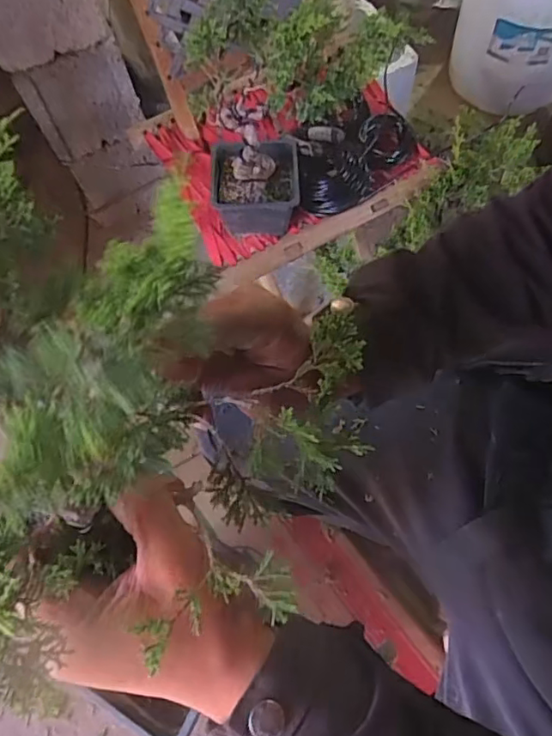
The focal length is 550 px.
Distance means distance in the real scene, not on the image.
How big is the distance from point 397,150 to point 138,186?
0.519 metres

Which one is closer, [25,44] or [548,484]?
[548,484]

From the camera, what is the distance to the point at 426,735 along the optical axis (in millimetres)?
251

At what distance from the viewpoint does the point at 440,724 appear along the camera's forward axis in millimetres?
264

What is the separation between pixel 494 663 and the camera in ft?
1.518

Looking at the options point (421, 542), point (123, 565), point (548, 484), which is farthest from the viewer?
point (421, 542)

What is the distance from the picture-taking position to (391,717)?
9.81 inches

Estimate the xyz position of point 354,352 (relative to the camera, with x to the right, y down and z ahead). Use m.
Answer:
(0.041, -0.008, 0.283)

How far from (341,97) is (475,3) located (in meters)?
0.610

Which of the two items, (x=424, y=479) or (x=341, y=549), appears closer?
(x=424, y=479)

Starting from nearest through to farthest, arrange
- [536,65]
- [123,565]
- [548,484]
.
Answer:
1. [123,565]
2. [548,484]
3. [536,65]

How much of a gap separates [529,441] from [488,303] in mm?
166

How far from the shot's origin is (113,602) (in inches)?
9.00

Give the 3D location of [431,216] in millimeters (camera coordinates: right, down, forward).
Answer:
(225, -218, 796)

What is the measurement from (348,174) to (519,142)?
10.11 inches

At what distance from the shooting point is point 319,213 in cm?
76.4

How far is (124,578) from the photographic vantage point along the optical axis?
0.235 m

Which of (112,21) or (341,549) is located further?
(112,21)

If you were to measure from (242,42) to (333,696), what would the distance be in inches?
25.49

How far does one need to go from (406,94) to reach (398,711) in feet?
4.201

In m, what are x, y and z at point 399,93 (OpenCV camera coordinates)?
(0.278, -0.617, 1.241)

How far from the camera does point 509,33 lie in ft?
3.470

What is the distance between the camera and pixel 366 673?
26.6cm
